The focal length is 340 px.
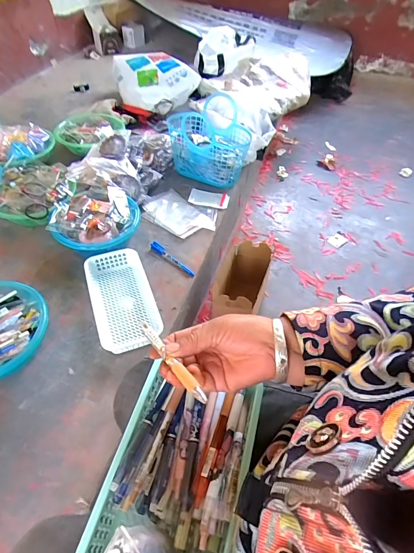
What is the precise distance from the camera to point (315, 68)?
198.4 centimetres

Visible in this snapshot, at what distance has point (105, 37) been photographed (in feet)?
6.744

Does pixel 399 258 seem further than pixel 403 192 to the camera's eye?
No

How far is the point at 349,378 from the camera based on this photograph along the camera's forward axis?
246 mm

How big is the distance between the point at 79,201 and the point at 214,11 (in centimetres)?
217.3

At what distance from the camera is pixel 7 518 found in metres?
0.533

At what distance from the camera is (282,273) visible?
1141 mm

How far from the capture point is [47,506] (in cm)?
54.4

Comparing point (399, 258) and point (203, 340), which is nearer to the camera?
point (203, 340)

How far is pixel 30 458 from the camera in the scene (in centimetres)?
58.7

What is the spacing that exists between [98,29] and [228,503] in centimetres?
258.8

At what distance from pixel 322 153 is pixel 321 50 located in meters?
0.933

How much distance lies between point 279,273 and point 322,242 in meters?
0.223

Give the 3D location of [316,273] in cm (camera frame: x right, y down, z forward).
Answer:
(37.4, -1.0, 114.9)

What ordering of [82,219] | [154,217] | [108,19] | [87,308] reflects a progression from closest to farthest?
[87,308] < [82,219] < [154,217] < [108,19]

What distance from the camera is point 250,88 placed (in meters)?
1.546

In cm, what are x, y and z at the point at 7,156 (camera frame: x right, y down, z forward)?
(-63.6, -38.2, 107.5)

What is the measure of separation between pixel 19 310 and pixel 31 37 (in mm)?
1773

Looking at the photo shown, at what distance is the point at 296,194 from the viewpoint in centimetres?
145.9

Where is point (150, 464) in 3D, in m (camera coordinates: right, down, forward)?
(-0.056, 0.186, 0.334)

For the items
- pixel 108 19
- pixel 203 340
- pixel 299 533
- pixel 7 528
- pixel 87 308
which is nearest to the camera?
pixel 299 533

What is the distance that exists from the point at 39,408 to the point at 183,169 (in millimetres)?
839
